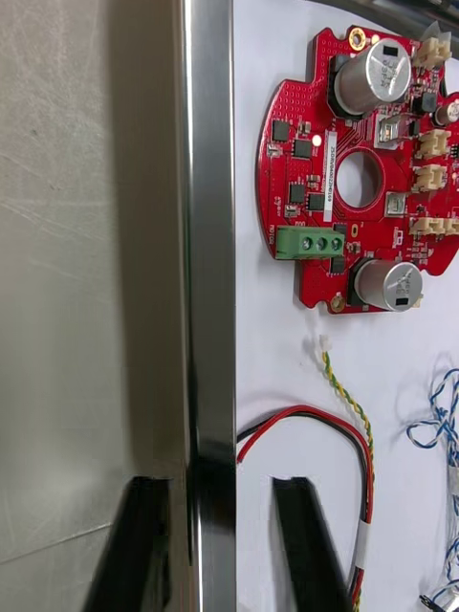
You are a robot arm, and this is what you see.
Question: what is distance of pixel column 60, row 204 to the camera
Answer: The distance between the lens and pixel column 60, row 204 is 9.1 centimeters.

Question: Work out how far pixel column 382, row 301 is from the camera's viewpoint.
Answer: The distance between the lens and pixel column 382, row 301 is 12.3 centimeters.

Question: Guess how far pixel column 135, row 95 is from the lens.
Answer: From where the picture was taken, pixel column 135, row 95 is about 9.5 centimeters away.

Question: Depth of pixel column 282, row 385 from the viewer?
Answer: The distance between the camera and pixel column 282, row 385 comes out to 13.5 centimeters.

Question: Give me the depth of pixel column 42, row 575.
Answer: From the look of it, pixel column 42, row 575 is 10.4 centimeters from the camera.

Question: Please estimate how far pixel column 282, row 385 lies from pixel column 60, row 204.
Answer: Measured point to point, pixel column 282, row 385 and pixel column 60, row 204 are 9.2 centimeters apart.

